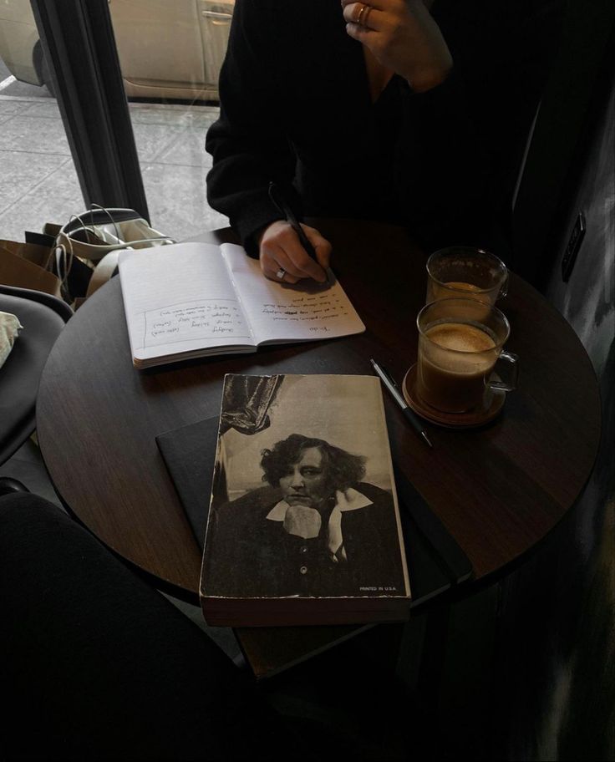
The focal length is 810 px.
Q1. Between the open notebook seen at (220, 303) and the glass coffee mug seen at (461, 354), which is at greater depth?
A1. open notebook

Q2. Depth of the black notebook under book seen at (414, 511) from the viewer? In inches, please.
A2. 23.5

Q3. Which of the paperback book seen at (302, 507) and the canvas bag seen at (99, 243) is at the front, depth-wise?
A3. paperback book

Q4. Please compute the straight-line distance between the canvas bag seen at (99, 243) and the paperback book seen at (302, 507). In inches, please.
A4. 32.2

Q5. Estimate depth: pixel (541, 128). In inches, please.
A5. 49.0

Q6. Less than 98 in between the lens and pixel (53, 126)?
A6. Yes.

